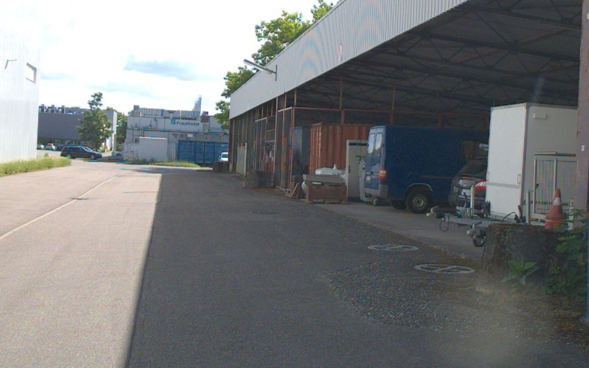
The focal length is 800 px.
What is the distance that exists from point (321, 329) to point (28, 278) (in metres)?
4.18

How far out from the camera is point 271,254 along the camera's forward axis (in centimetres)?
1222

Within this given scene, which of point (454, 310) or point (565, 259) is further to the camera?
point (565, 259)

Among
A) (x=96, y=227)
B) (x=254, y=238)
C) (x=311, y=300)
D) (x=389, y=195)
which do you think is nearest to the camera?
(x=311, y=300)

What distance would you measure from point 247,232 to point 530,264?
25.3 feet

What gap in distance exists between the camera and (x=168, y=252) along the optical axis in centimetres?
1216

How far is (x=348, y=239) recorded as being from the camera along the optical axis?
585 inches

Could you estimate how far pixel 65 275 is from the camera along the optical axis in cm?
990

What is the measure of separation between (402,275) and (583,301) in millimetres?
2577

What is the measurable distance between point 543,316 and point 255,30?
2617 inches

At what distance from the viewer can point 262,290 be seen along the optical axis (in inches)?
354

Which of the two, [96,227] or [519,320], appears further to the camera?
[96,227]

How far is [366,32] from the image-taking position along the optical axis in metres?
19.5

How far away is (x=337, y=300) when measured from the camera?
8.57 m

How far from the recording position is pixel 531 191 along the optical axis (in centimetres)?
1131

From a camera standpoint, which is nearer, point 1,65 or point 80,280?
point 80,280

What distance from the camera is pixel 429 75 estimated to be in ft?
106

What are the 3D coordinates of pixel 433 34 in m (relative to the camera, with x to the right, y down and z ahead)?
(4.26, -4.35, 24.45)

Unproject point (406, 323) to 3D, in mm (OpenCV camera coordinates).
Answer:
(1030, 1213, 7438)

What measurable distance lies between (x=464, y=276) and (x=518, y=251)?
61.8 inches

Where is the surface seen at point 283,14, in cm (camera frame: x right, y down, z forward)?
(-102, -1448, 7132)

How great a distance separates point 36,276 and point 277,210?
12.2 meters

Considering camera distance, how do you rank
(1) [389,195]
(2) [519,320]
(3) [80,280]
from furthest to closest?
1. (1) [389,195]
2. (3) [80,280]
3. (2) [519,320]
